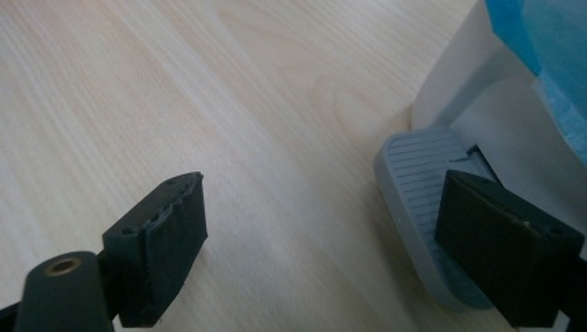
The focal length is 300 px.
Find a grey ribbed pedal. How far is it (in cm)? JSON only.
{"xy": [416, 201], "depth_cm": 9.5}
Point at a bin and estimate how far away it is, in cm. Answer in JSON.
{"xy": [511, 104], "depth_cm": 10.1}
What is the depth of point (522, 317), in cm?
6.3
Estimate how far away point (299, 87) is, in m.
0.165
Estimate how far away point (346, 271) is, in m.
0.119
